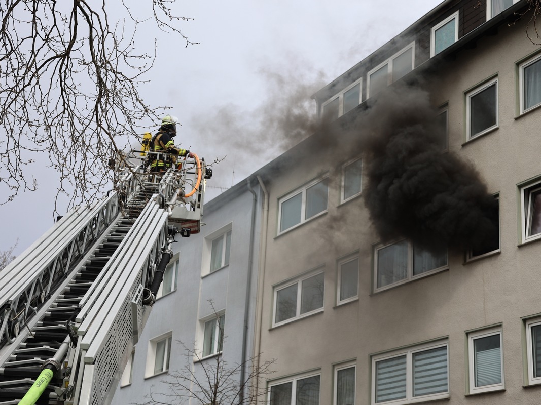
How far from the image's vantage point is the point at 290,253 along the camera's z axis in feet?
59.6

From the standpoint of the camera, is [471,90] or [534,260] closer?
[534,260]

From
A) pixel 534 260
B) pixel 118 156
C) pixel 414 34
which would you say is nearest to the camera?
pixel 118 156

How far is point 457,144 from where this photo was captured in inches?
559

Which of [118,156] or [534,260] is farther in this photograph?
[534,260]

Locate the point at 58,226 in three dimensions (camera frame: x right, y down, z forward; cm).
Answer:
(-276, 31, 1026)

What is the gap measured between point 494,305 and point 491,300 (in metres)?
0.11

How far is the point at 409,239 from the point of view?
553 inches

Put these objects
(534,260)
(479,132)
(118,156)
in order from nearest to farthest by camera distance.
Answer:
(118,156), (534,260), (479,132)

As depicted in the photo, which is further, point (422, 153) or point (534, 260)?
point (422, 153)

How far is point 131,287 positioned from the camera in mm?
8308

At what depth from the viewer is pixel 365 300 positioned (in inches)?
593

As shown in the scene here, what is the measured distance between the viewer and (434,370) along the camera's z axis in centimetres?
1299

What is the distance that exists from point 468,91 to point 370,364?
208 inches

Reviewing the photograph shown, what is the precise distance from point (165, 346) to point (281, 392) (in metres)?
6.19

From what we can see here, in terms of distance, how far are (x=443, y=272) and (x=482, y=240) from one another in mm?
993

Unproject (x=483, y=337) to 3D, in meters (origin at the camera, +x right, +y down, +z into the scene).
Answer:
(3.30, 2.10, 12.19)

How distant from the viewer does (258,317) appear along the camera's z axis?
18.2m

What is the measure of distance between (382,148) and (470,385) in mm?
5121

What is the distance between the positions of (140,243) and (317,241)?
7.86m

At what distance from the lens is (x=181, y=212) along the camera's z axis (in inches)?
588

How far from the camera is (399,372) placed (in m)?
13.7

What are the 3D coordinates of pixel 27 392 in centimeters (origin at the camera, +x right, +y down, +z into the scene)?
(-212, 166, 689)
